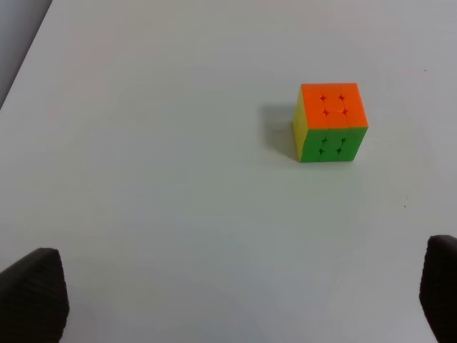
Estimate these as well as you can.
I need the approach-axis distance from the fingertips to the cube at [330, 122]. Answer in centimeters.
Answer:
27.7 cm.
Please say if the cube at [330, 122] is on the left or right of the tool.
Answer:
Right.
